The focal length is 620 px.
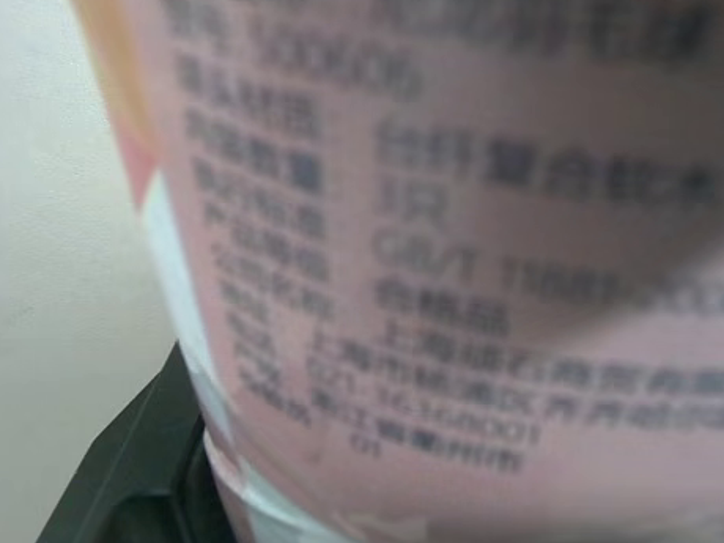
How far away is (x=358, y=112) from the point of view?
0.040 m

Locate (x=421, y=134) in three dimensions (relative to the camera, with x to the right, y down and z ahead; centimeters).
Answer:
(0.4, -0.9, 3.9)

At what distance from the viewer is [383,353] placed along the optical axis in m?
0.048

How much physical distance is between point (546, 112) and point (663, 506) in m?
0.036

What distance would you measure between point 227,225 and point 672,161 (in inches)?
1.26

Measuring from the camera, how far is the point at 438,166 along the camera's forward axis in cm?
4.0

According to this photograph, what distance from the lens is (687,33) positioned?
33 millimetres

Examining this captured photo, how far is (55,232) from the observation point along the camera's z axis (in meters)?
0.115

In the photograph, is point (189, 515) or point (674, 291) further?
point (189, 515)

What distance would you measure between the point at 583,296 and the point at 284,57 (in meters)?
0.025

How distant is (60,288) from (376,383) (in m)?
0.084

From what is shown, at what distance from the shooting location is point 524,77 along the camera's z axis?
0.036m

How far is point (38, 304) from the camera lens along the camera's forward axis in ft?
0.370

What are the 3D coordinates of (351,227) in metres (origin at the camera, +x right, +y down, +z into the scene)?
(-0.001, -0.003, 0.044)

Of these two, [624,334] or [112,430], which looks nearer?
[624,334]

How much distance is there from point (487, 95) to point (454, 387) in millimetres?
22

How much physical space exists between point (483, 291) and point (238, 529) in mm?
39

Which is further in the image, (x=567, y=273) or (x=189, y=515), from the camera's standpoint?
(x=189, y=515)

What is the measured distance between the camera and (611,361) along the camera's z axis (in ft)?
0.143

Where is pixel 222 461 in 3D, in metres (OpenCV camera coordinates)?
(-0.013, 0.018, 0.060)

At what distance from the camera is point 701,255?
3.9 centimetres
